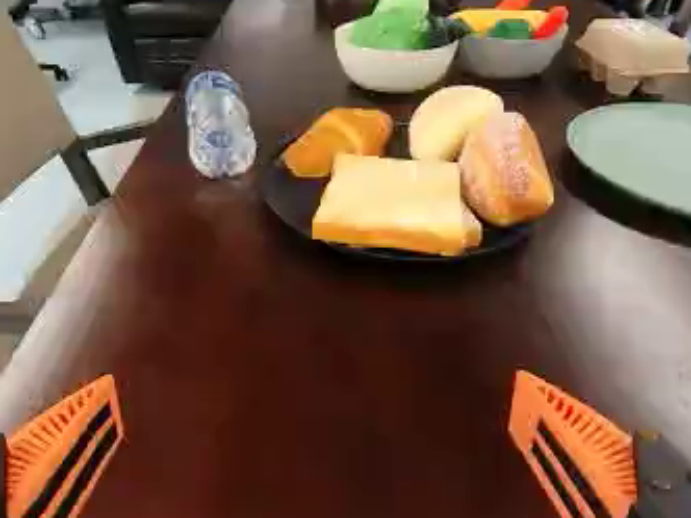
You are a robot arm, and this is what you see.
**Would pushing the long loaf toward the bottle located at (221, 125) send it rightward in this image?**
no

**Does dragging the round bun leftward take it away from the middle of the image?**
no

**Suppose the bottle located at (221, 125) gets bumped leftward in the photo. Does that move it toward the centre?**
no

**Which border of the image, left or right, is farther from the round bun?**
left

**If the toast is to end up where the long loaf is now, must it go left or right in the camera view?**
right

